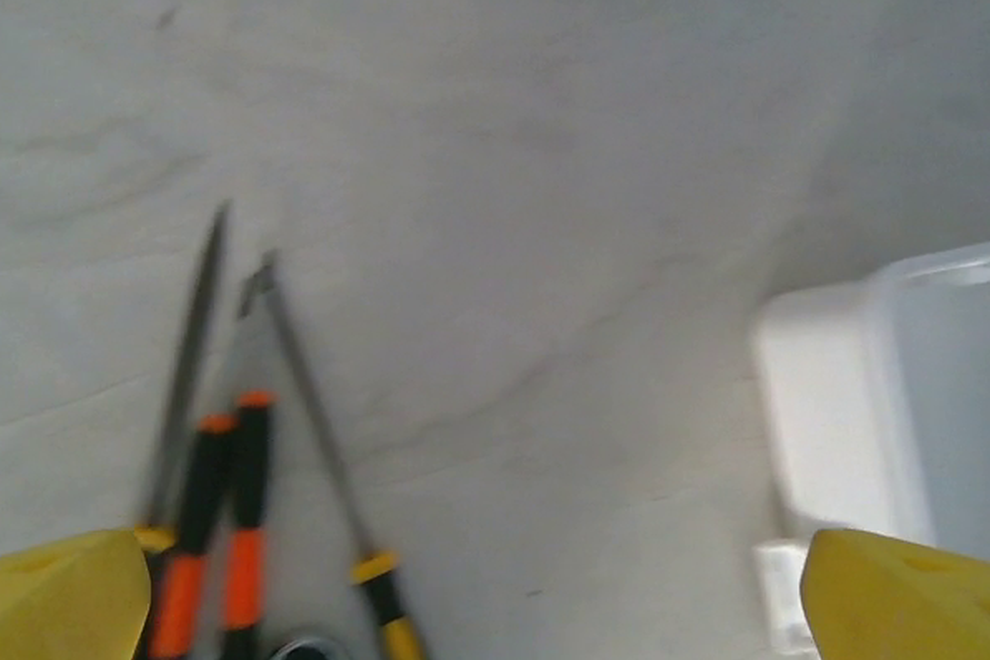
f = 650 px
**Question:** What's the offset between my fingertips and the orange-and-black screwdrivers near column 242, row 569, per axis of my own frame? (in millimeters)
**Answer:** left 77 millimeters; down 100 millimeters; forward 93 millimeters

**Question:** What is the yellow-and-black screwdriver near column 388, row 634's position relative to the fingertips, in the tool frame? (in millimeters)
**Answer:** left 29 millimeters; down 127 millimeters; forward 89 millimeters

